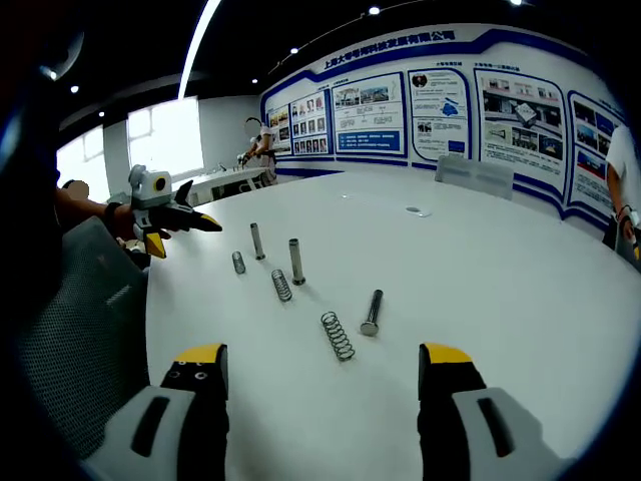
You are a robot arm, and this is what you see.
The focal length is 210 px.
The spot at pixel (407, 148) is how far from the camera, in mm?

About 2035 mm from the camera.

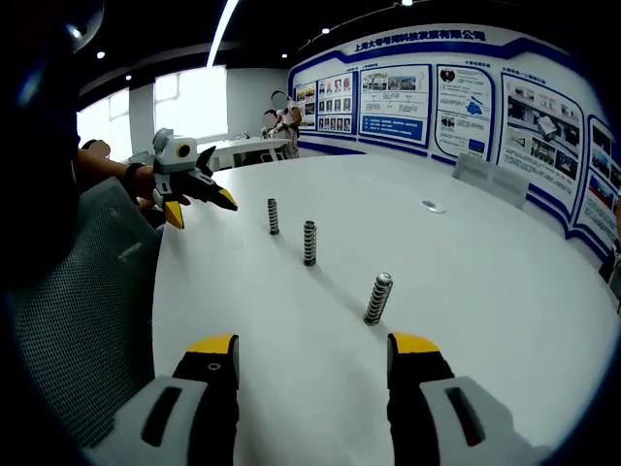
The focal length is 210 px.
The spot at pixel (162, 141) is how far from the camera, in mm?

About 234 mm from the camera.

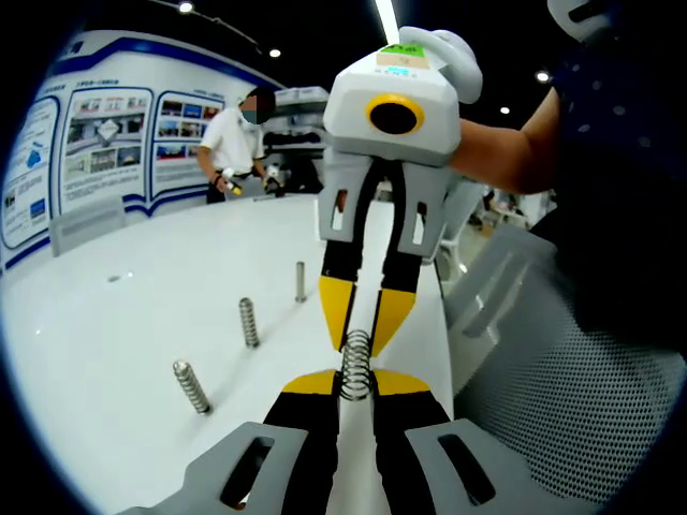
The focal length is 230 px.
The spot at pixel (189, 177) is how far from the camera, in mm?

About 1836 mm from the camera.

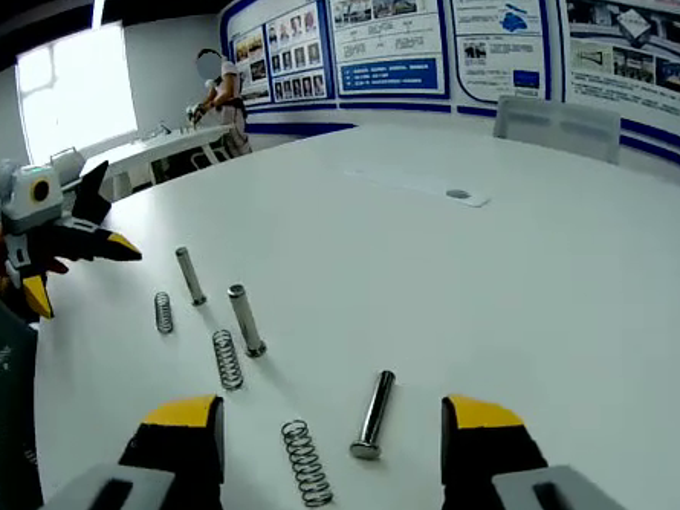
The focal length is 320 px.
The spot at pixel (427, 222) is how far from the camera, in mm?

About 396 mm from the camera.

